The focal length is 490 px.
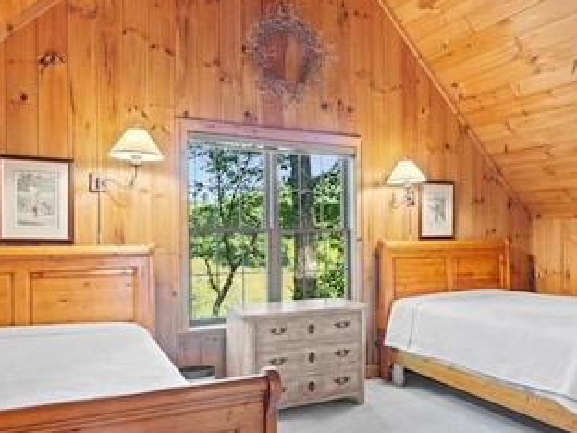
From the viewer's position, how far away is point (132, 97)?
3411 mm

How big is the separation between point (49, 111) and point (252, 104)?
139 cm

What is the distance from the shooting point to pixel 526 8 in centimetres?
343

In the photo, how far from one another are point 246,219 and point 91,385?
2341 mm

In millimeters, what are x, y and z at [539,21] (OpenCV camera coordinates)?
(1760, -1356, 3424)

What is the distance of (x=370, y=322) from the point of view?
4.09 meters

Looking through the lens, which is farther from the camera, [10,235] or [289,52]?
[289,52]

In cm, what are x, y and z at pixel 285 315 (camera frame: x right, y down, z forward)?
(-1, 67, 324)

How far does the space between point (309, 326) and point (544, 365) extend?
1.45 metres

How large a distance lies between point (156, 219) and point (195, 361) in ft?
3.46

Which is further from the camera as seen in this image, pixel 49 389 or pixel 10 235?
pixel 10 235

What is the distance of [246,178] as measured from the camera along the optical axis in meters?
3.88

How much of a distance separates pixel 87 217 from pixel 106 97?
0.81 metres

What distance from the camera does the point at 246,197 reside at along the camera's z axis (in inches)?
152

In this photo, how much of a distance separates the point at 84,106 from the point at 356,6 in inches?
94.0

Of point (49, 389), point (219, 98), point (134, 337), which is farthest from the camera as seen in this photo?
point (219, 98)

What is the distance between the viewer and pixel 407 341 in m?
3.70

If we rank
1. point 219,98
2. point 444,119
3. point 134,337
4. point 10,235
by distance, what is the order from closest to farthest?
point 134,337
point 10,235
point 219,98
point 444,119

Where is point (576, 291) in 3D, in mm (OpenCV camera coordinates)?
(2754, 723, 4535)

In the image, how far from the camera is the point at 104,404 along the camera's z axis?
1121mm

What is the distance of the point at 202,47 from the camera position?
3.64m

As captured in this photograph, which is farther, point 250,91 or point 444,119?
point 444,119

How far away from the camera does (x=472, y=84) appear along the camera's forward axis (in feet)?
13.8
